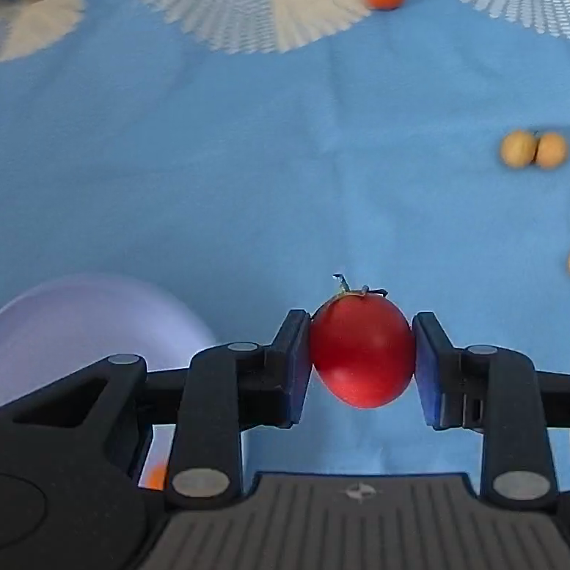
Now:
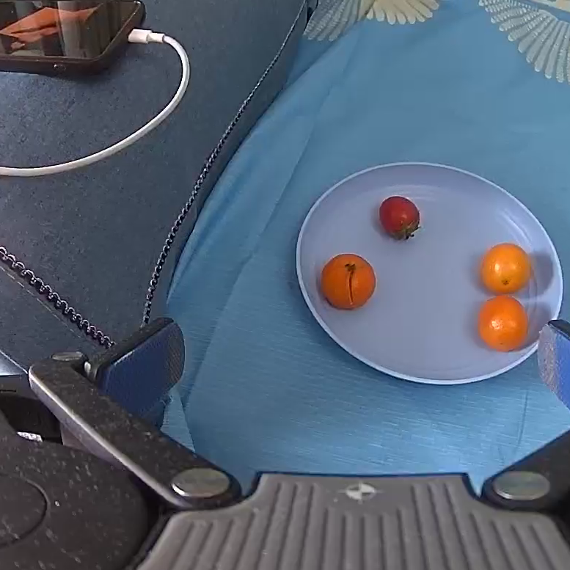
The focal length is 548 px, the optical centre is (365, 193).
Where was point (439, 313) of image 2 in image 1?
hidden
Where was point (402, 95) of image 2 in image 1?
[41, 163]
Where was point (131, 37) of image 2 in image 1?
out of view
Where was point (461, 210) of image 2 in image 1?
[111, 331]
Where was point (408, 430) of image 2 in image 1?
out of view
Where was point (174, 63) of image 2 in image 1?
out of view
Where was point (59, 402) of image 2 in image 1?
on the gripper
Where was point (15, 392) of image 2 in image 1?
on the gripper
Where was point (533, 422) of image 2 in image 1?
out of view
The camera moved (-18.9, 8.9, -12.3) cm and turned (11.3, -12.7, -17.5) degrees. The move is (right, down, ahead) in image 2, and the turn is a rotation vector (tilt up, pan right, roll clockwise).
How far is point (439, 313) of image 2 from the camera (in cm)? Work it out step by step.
Same point in image 1: hidden, so can't triangulate
Depth by eye ≈ 37.0 cm
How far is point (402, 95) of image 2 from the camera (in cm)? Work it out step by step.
Same point in image 1: (41, 163)
Lens distortion: too large to triangulate
Depth by eye ≈ 53.1 cm
